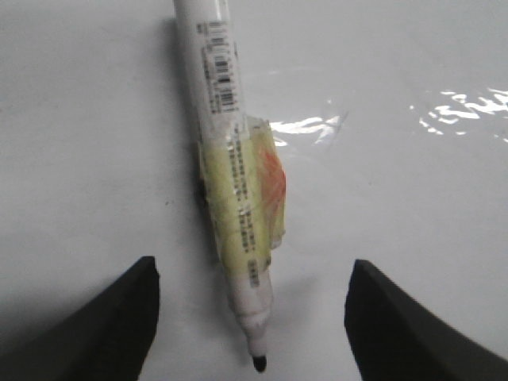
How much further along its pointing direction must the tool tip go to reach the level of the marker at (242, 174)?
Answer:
Looks like 16 millimetres.
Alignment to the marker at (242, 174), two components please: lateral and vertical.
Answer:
Correction is 3 millimetres to the left and 30 millimetres up.
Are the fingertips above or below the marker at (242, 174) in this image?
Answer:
In the image, the fingertips are below the marker at (242, 174).
